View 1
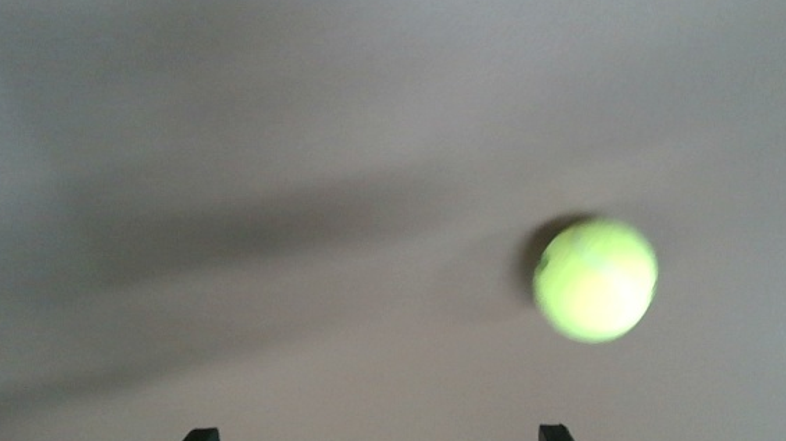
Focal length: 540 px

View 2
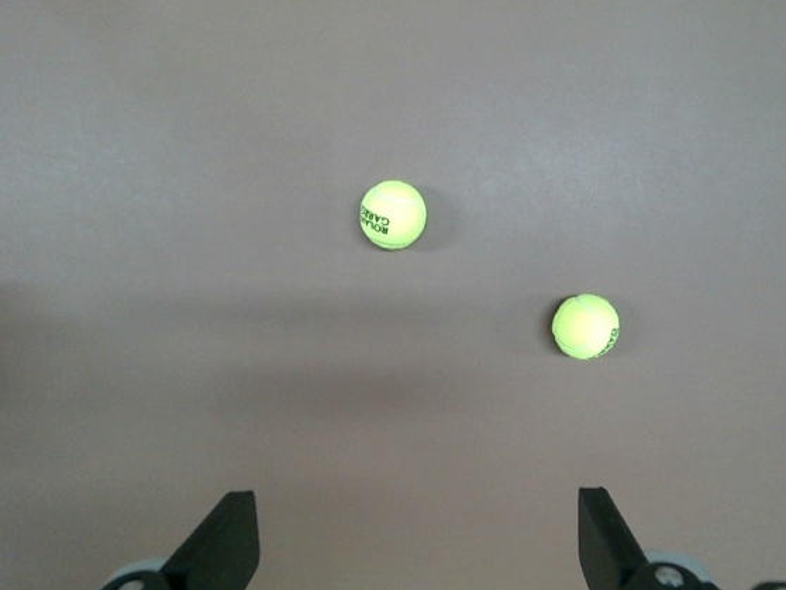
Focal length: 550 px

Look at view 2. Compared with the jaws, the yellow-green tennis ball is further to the right in the image.
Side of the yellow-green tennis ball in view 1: right.
